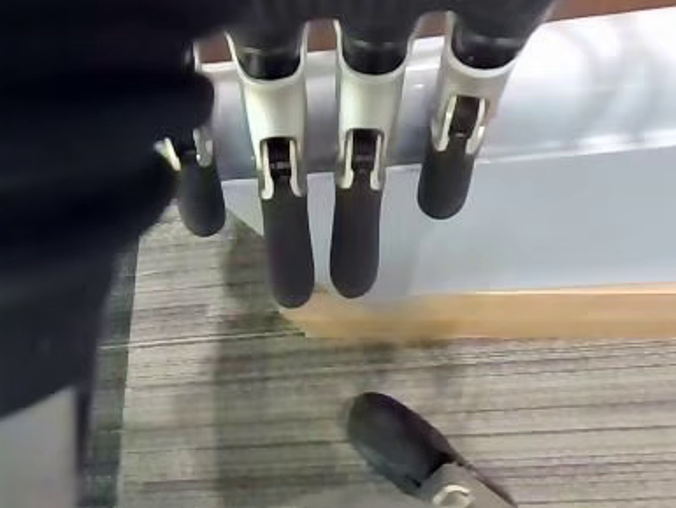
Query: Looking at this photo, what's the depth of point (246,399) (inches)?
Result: 24.6 inches
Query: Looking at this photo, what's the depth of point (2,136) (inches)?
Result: 2.3 inches
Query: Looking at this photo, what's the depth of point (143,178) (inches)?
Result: 3.0 inches
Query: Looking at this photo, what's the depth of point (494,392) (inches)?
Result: 23.6 inches
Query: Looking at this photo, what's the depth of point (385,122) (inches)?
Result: 5.0 inches
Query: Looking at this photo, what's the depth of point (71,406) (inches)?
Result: 4.4 inches
